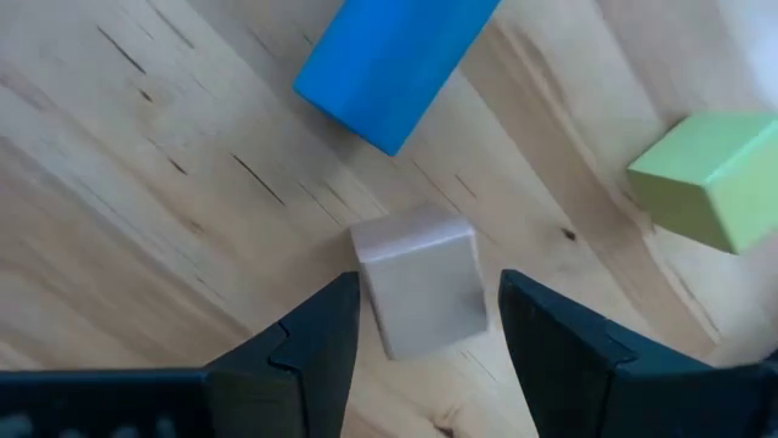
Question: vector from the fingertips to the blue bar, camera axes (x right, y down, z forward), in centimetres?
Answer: (-1.1, -5.4, -2.5)

